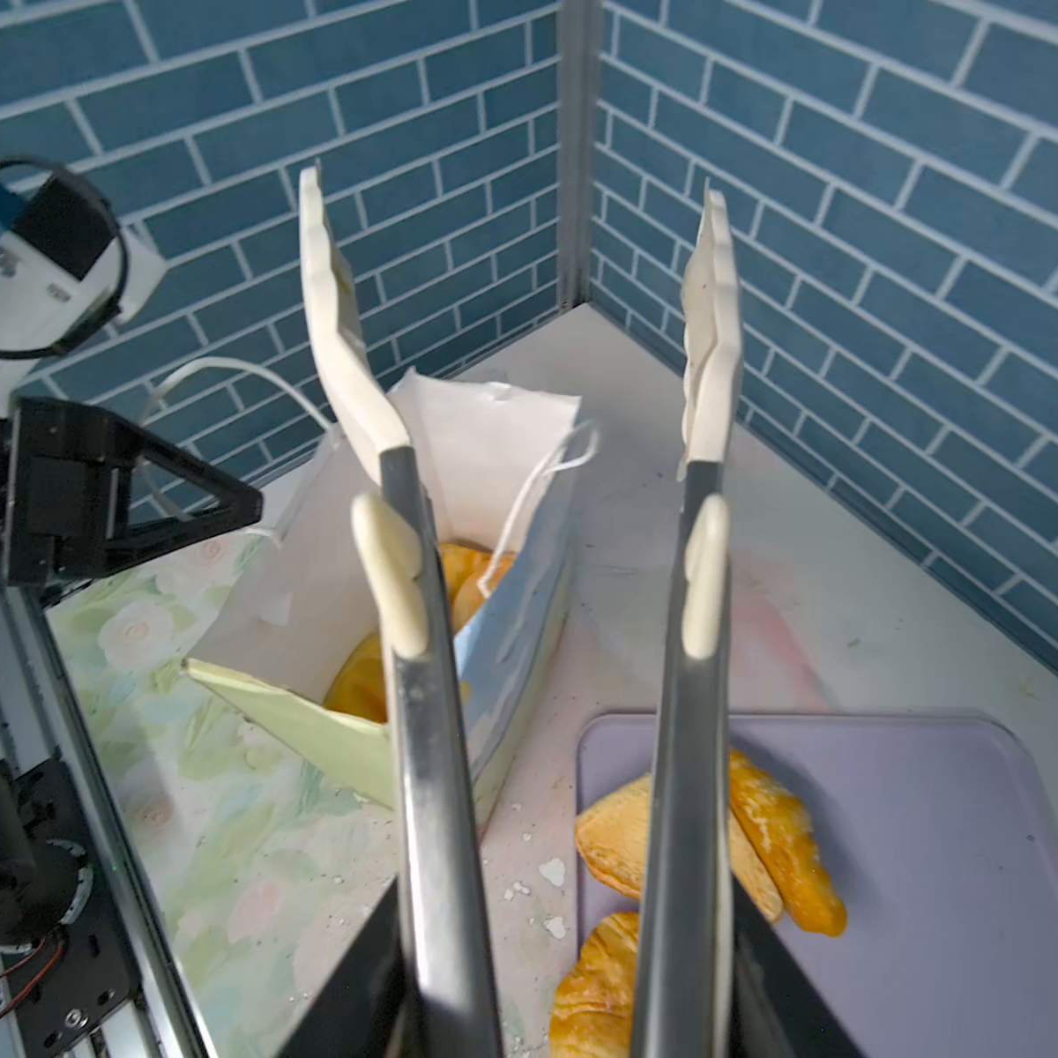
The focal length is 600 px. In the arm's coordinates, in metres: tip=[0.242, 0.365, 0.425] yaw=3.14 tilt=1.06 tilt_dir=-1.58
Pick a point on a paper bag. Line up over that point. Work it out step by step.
Paper bag: at (498, 439)
Where the gripper would land: (541, 966)
Gap right in the picture ≈ -0.029 m
Gap up in the picture ≈ 0.264 m
Picture right, in the arm's axes = (cos(yaw), sin(yaw)) = (cos(3.14), sin(3.14)) = (-1.000, 0.002)
Picture up, in the arm's axes = (-sin(yaw), cos(yaw)) = (-0.002, -1.000)
Move = gap right × picture right + gap up × picture up = -0.029 × (-1.000, 0.002) + 0.264 × (-0.002, -1.000) = (0.028, -0.264) m
Goal = tip + move = (0.242, 0.365) + (0.028, -0.264) = (0.270, 0.101) m
Distance to move = √(0.028² + (-0.264)²) = 0.265 m
Lined up before moving (within 0.02 m)? 0.265 ≥ 0.02, so no
